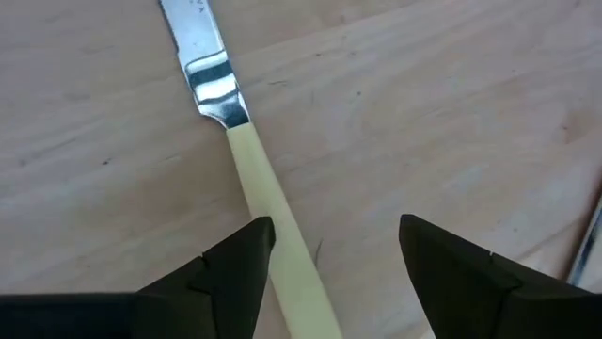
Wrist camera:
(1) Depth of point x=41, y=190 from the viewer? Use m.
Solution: 0.085 m
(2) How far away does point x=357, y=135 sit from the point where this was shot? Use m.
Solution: 0.106 m
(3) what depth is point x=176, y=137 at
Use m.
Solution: 0.092 m
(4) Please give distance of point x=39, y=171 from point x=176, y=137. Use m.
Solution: 0.037 m
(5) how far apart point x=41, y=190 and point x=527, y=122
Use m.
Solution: 0.172 m
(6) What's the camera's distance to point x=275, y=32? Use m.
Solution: 0.094 m
